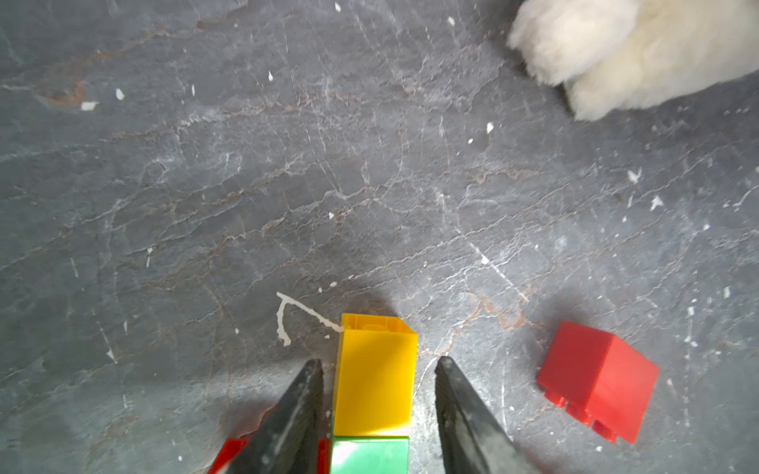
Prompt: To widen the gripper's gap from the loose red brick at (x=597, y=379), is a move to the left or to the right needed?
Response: left

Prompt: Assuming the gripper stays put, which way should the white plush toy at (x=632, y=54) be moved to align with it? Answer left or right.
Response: left

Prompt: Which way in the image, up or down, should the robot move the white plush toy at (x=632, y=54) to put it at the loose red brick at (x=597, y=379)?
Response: down

